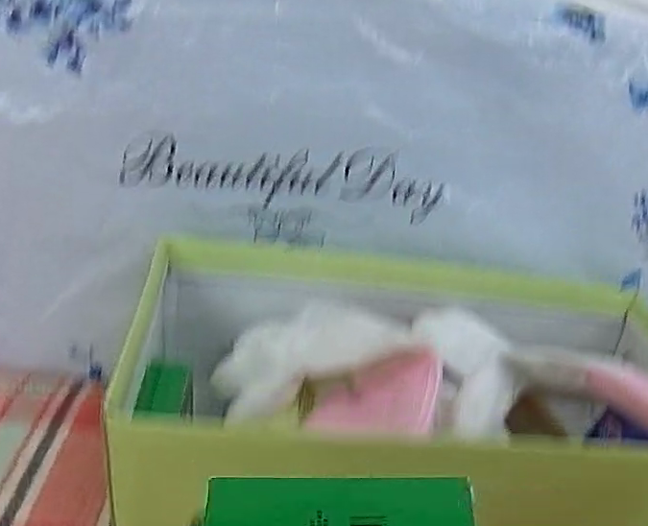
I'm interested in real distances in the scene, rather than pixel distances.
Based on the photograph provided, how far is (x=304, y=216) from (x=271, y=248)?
2.6 cm

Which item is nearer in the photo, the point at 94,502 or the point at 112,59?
the point at 94,502

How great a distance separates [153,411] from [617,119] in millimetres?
290

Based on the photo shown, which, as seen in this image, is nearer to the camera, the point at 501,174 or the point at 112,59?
the point at 112,59

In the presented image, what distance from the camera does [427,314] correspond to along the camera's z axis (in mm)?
394

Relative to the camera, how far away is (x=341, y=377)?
28.9 cm

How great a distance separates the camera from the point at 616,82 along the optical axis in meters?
0.366

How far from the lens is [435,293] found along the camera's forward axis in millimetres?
392

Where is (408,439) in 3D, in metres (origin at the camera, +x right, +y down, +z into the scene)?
(0.029, 0.061, 0.241)

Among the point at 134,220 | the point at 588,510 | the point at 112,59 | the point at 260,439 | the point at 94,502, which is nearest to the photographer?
the point at 260,439

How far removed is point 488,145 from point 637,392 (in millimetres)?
160

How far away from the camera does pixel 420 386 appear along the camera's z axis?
277 millimetres

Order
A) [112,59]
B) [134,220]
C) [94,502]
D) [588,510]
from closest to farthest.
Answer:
[588,510] → [94,502] → [112,59] → [134,220]

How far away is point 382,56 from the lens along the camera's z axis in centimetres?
35.9

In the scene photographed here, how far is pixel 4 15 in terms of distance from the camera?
337 millimetres

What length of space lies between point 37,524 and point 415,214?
0.250m

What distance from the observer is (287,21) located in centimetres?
35.0

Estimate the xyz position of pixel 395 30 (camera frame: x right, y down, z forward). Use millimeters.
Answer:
(35, -121, 354)

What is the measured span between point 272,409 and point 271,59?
0.179 meters

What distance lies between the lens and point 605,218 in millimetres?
393

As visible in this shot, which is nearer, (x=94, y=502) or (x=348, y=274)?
(x=94, y=502)

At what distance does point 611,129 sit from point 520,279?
0.334ft

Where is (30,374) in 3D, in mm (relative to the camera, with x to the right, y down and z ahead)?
(-178, 63, 404)
